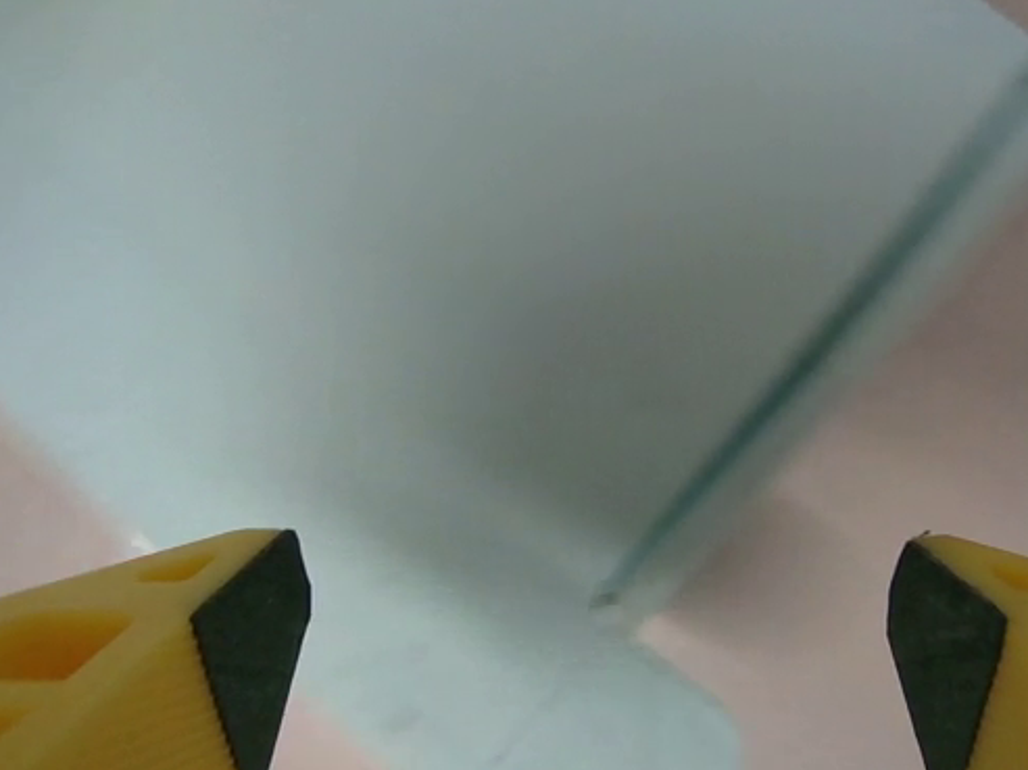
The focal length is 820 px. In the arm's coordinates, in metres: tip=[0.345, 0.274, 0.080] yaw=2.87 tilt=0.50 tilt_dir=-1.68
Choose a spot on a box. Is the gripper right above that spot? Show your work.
Box: at (445, 155)
Where the gripper would land: (625, 462)
Offset right in the picture: about -0.036 m
Offset up in the picture: about 0.059 m
Picture right, in the arm's axes = (cos(yaw), sin(yaw)) = (cos(2.87), sin(2.87)) = (-0.963, 0.268)
Picture up, in the arm's axes = (-sin(yaw), cos(yaw)) = (-0.268, -0.963)
Move = offset right * picture right + offset up * picture up = -0.036 * (-0.963, 0.268) + 0.059 * (-0.268, -0.963) = (0.019, -0.066) m
Target = tip + move = (0.345, 0.274) + (0.019, -0.066) = (0.364, 0.208) m
Distance to move = sqrt(0.019^2 + (-0.066)^2) = 0.069 m
Lined up (within 0.02 m)? 0.069 >= 0.02, so no
